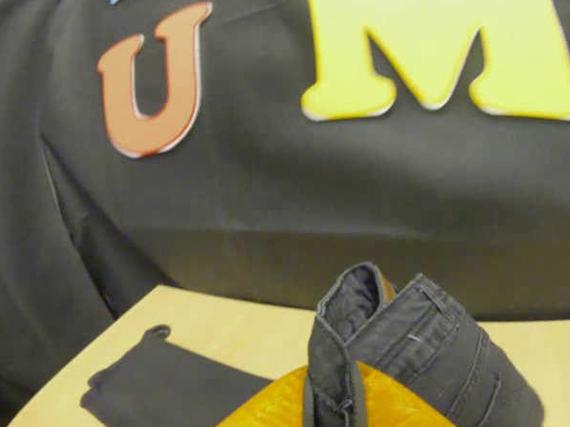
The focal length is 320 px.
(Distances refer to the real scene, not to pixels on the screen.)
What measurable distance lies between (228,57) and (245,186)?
0.216 metres

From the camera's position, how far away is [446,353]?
143mm

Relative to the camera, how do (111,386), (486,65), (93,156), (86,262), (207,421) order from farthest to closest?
(86,262)
(93,156)
(111,386)
(207,421)
(486,65)

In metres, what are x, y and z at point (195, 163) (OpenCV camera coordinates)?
(-0.143, -0.091, 0.469)

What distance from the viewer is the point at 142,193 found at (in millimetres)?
555

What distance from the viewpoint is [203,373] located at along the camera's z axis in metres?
0.400

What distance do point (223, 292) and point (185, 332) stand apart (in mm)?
120

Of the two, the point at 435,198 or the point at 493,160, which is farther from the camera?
the point at 435,198

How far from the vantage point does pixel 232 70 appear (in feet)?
1.250

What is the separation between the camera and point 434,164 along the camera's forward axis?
0.325m

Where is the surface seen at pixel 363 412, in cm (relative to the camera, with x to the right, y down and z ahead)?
(2.5, 7.9, 8.4)

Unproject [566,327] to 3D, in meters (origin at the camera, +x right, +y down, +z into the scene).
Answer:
(0.451, 0.201, 0.306)

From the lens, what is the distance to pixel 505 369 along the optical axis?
0.435ft

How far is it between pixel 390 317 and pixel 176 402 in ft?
1.233

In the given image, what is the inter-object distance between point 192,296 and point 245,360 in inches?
9.66

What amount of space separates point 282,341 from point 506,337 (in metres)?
0.363

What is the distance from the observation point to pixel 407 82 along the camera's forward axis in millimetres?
307

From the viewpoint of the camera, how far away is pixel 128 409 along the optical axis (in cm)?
33.0

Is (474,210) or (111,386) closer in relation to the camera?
(474,210)

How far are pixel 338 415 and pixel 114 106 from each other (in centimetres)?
65.9

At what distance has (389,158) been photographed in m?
0.344

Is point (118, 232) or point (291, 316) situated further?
point (118, 232)

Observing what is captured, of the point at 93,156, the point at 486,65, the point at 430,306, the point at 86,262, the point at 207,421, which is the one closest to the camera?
the point at 430,306
